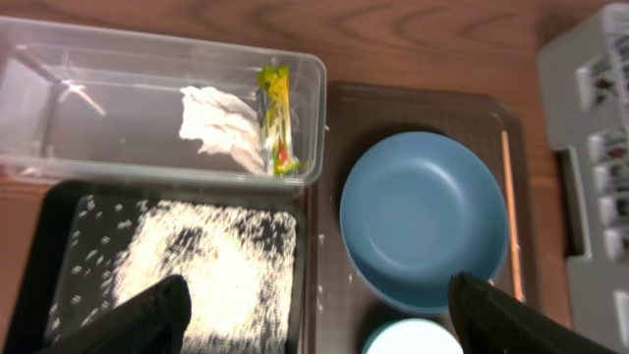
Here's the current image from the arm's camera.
To get my fingers lined up with the blue plate at pixel x=425, y=227, which way and how far do I move sideways?

5.3 inches to the right

Find the left/right offset of the black tray at pixel x=49, y=265 relative to the tips of the gripper.

10.7 inches to the left

From this vantage point, how far off is the blue plate at pixel x=425, y=227?

15.8 inches

Would a 4 inches advance of the TCP along its approach vector fall short of the black tray at pixel x=49, y=265?

yes

